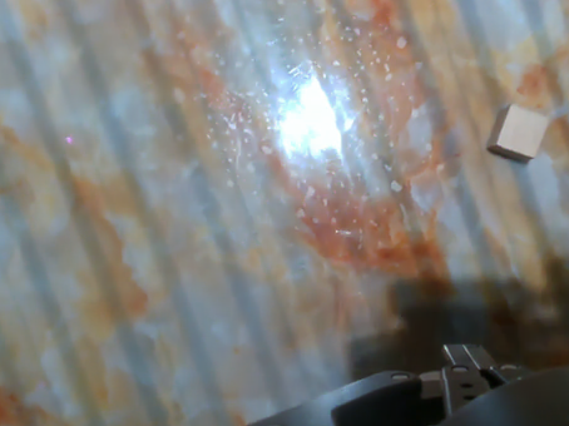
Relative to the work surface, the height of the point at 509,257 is 0 millimeters.
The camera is 424 millimeters above the work surface.
